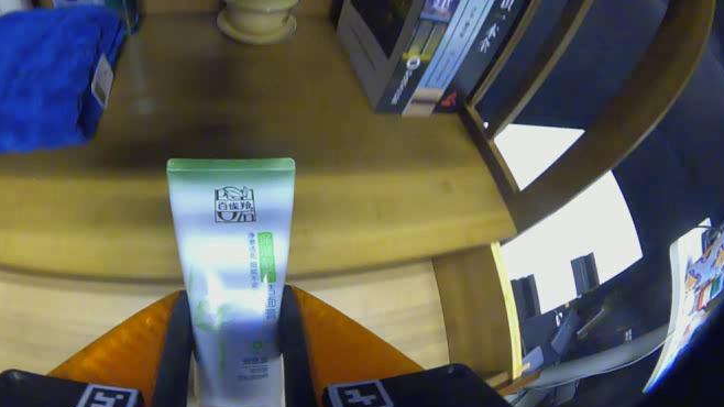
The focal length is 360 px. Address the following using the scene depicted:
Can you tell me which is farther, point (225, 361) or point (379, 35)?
point (379, 35)

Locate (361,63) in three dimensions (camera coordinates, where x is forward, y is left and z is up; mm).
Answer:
(344, -7, 161)

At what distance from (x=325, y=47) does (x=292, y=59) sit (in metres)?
0.05

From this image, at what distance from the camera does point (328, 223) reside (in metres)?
0.27

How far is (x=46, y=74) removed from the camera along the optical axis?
0.19m

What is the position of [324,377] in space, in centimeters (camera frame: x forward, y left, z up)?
(8.3, 0.5, -5.1)

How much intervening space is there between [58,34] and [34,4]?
0.16 m

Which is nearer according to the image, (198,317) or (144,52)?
(198,317)

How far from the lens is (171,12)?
1.109 ft

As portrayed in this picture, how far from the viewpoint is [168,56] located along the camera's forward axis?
1.009 feet

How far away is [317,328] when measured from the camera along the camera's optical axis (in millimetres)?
111

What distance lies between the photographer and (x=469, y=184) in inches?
13.18

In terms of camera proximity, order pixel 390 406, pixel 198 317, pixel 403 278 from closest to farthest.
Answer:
pixel 390 406 → pixel 198 317 → pixel 403 278

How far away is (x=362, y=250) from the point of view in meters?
0.27

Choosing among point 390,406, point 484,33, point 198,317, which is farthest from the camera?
point 484,33

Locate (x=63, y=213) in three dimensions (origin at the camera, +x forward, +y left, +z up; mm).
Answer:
(197, 213, -17)

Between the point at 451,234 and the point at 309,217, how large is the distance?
0.12 m

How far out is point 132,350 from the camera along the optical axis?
8.0 centimetres

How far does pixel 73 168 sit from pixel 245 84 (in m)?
0.19

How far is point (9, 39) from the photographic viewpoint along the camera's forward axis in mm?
182

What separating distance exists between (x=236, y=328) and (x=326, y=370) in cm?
4.3

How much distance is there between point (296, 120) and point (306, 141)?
0.03 metres
